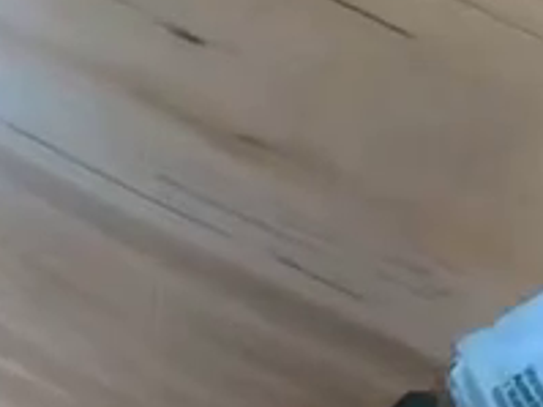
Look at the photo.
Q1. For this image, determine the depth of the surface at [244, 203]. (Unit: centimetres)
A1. 11.8 centimetres.

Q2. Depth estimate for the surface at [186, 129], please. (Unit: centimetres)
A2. 12.1 centimetres.

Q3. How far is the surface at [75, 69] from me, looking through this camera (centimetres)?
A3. 12.5 centimetres.

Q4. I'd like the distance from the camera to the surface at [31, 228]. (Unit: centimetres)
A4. 12.1 centimetres.

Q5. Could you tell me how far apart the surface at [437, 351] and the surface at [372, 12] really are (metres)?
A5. 0.046 metres.

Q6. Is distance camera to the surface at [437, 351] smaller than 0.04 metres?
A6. No.

